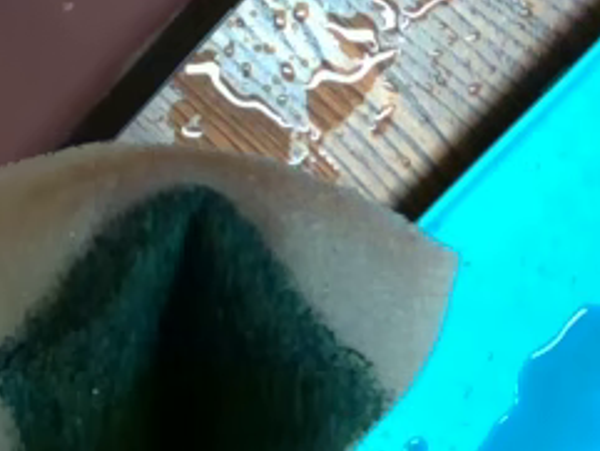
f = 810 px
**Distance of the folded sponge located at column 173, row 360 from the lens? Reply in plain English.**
62 millimeters or so.

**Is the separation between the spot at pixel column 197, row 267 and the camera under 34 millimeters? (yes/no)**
no

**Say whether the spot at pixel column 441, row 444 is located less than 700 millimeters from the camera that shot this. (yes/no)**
yes

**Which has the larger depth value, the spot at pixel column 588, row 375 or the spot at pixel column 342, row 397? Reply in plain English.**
The spot at pixel column 588, row 375 is deeper.

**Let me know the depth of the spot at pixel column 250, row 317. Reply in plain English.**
About 62 millimeters from the camera.

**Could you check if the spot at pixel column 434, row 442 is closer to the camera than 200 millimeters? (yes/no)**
no

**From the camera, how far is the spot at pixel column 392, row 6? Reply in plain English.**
Depth: 292 millimeters.

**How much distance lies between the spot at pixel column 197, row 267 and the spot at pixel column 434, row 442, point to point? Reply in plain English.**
Straight line: 312 millimeters.

